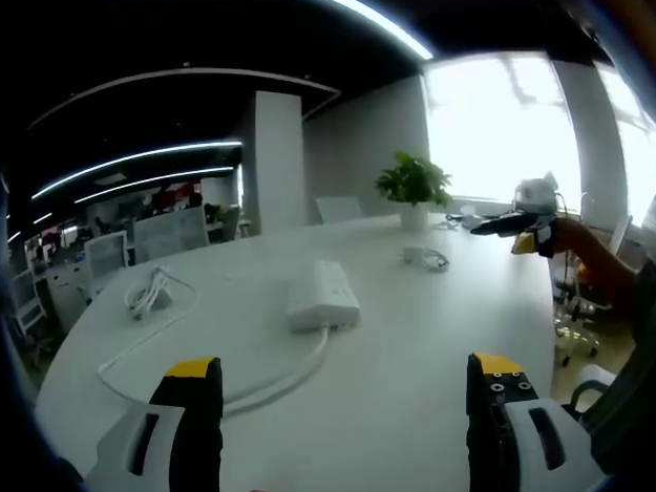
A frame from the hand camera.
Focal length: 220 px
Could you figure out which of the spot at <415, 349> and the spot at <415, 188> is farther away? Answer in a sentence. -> The spot at <415, 188> is farther.
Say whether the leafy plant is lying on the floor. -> No, the plant is standing in a pot on the table.
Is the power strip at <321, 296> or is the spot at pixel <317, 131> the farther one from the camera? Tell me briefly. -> Looks like the spot at pixel <317, 131>.
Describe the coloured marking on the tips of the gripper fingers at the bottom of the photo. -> The dark fingers have yellow patches at their tips.
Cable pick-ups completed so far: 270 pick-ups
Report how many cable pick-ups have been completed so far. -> So far, 270 pick-ups have been completed.
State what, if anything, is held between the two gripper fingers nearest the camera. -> The gripper is open and isn't holding anything.
